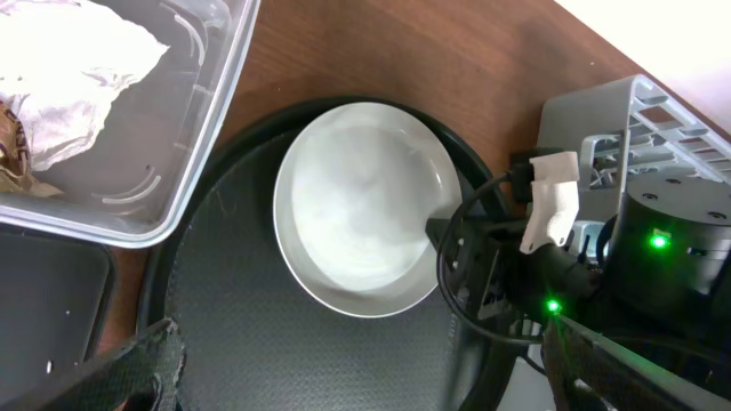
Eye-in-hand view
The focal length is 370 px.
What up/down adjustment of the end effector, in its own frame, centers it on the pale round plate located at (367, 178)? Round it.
6 cm down.
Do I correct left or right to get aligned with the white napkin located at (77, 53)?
Left.
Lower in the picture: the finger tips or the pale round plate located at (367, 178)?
The finger tips.
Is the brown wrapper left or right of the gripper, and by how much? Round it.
19 cm to the left.
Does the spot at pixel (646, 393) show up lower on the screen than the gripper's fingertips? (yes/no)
Yes.
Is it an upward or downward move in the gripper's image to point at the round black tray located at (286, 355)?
Down.
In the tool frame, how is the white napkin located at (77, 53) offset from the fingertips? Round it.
18 cm to the left, then 6 cm up, then 17 cm forward.
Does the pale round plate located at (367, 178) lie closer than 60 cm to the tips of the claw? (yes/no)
Yes.
